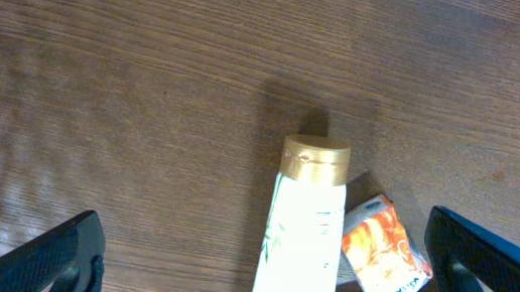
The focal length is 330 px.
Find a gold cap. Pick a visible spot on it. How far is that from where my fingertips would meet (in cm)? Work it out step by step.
Where the fingertips would meet: pixel (263, 226), depth ~ 9.5 cm
Gold cap: pixel (316, 155), depth ~ 21.5 cm
Forward = object depth - fingertip depth = 21.5 - 9.5 = 12.0 cm
Right of the fingertips ~ 3.4 cm
Down from the fingertips ~ -0.5 cm
Distance = sqrt(forward**2 + right**2 + down**2) = sqrt(12.0**2 + 3.4**2 + (-0.5)**2) = 12.5 cm
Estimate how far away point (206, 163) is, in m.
0.259
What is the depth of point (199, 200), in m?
0.262
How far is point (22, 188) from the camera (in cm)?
25.3
